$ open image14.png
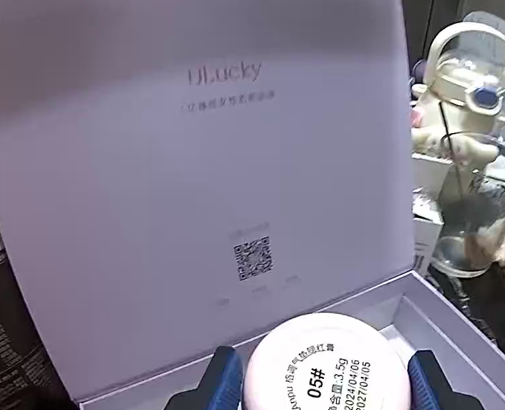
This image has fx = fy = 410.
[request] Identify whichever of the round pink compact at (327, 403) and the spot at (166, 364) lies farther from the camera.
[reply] the spot at (166, 364)
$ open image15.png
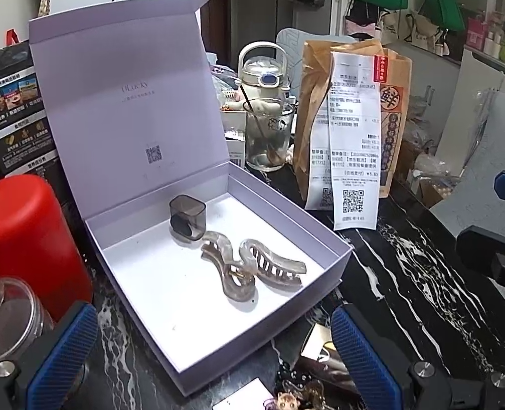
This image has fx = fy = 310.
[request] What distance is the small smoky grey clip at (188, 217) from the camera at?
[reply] roughly 36.5 centimetres
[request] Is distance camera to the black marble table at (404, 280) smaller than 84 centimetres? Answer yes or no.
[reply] yes
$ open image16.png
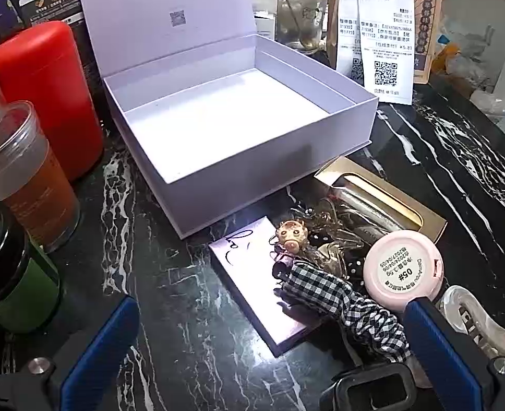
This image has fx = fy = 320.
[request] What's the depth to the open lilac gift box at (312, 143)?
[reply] roughly 26.8 centimetres
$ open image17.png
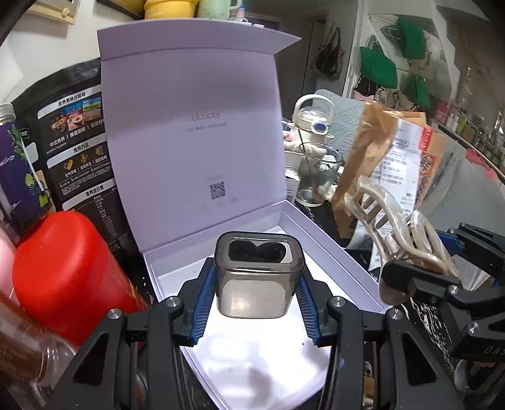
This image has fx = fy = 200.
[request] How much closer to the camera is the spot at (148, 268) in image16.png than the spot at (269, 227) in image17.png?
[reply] 9.2 centimetres
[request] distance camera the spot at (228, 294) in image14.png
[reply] roughly 19.7 centimetres
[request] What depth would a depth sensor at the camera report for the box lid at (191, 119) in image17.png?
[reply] roughly 19.7 centimetres
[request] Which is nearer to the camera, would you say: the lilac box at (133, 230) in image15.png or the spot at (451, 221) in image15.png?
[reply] the lilac box at (133, 230) in image15.png
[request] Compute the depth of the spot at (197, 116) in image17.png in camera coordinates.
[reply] roughly 20.0 centimetres
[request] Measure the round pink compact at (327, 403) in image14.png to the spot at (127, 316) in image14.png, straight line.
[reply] roughly 11.3 centimetres
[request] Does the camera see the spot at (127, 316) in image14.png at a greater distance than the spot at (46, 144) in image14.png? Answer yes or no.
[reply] yes
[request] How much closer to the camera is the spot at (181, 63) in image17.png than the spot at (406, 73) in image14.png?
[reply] 4.4 centimetres
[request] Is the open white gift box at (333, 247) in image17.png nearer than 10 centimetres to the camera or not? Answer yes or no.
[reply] no
